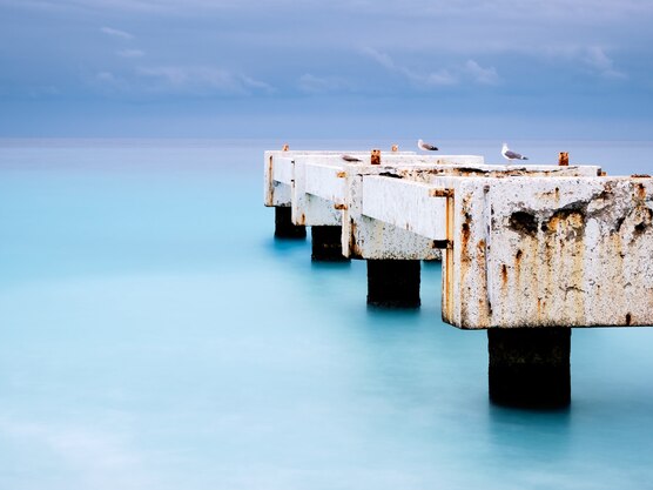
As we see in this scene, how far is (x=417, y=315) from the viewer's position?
12.8 m

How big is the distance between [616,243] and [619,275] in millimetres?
199

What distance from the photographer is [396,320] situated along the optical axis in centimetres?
1256

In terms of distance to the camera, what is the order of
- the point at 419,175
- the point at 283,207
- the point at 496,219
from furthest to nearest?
the point at 283,207 > the point at 419,175 > the point at 496,219

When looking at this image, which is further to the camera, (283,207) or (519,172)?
(283,207)

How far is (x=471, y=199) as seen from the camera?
7628mm

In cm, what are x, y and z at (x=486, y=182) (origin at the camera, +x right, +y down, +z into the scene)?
(97, -38, 762)

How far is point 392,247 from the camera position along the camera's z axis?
12221mm

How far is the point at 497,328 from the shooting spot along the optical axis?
25.8 feet

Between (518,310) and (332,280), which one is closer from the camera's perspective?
(518,310)

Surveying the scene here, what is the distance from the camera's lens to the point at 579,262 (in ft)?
25.4

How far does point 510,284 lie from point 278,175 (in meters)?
12.0

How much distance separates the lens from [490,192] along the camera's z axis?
24.9 ft

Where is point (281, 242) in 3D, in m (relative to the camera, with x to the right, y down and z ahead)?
(-0.78, -0.04, 21.73)

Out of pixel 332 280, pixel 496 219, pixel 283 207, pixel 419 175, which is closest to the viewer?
pixel 496 219

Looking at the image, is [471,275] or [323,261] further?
[323,261]

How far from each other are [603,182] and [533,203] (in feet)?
1.60

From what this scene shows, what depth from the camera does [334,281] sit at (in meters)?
16.1

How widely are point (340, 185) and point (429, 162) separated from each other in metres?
2.87

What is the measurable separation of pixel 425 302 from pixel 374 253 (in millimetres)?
1848

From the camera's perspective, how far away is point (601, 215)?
25.3 feet

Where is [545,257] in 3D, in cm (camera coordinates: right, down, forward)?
(133, 8, 767)

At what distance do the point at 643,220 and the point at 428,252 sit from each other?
4.63 m
